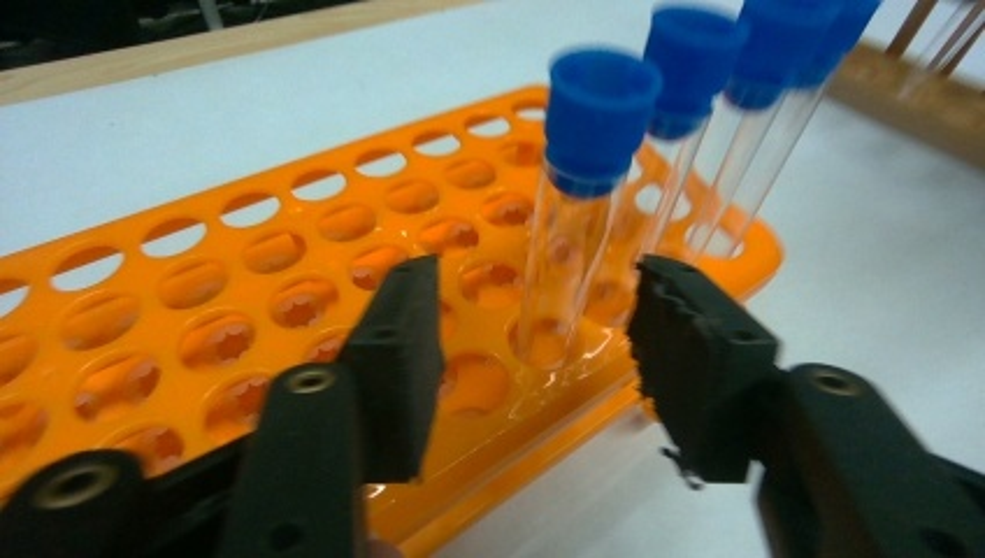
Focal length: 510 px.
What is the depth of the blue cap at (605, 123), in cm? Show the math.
Physical size ≈ 1.4 cm
Edges: (546, 117), (645, 128)
Size in pixels = √((645 − 546)² + (128 − 117)²) = 100 px
Depth = focal length × physical size / size in pixels = 510 × 1.4 / 100 = 7.1 cm
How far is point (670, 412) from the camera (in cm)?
8.5
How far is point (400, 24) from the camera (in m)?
0.36
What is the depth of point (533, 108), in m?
0.21
